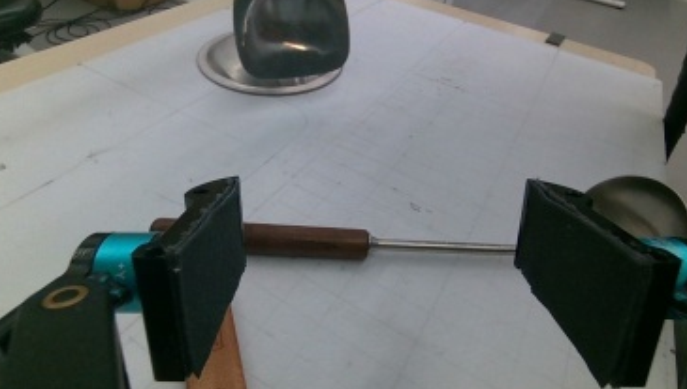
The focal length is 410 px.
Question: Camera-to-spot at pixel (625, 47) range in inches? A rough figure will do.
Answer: 84

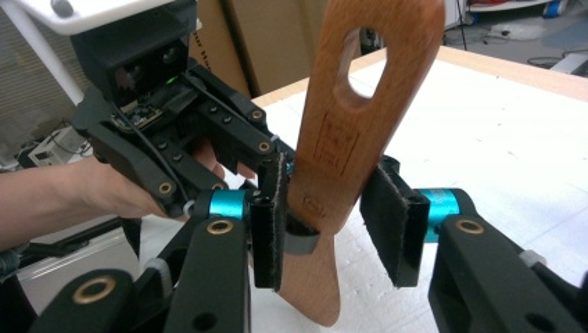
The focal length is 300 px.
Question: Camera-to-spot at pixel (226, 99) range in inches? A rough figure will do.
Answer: 7

